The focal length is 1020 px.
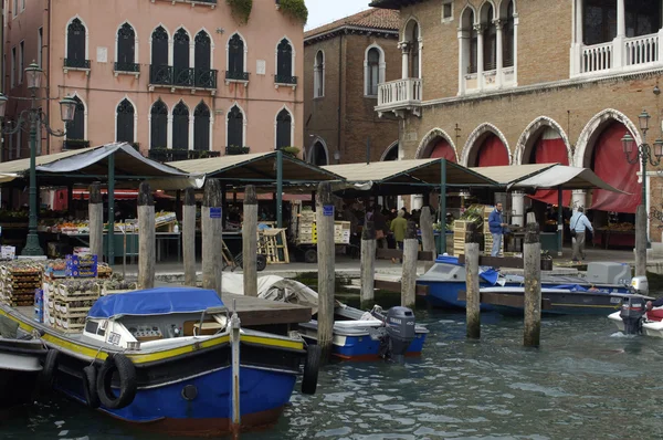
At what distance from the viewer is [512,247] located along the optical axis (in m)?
24.0

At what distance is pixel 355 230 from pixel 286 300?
461 inches

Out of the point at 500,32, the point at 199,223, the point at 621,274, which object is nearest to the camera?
the point at 621,274

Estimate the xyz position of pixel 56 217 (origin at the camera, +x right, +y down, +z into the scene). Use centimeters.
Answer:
(-663, -7, 2466)

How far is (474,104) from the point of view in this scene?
30938 mm

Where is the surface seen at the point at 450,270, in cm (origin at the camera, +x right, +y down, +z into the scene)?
(227, 96, 1953)

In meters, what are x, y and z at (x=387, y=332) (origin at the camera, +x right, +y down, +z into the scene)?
(0.78, 1.58, 14.35)

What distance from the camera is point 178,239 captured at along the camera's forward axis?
2211cm

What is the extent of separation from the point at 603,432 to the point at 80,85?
80.4ft

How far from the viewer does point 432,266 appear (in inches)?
787

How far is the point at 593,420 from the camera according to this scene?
11.2 metres

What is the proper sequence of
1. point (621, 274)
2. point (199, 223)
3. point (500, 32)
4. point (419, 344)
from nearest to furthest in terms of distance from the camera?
point (419, 344)
point (621, 274)
point (199, 223)
point (500, 32)

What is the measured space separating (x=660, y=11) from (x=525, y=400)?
63.1 feet

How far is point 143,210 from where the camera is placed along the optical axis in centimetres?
1448

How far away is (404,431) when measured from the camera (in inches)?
425

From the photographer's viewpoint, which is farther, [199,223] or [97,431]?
[199,223]

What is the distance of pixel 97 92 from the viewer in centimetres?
3216

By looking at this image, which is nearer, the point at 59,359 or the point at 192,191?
the point at 59,359

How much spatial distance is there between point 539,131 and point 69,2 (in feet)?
48.8

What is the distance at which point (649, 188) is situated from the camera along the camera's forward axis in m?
25.5

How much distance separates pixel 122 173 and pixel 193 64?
10.8m

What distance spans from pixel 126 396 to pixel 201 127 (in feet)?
79.1

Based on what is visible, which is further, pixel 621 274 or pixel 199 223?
pixel 199 223
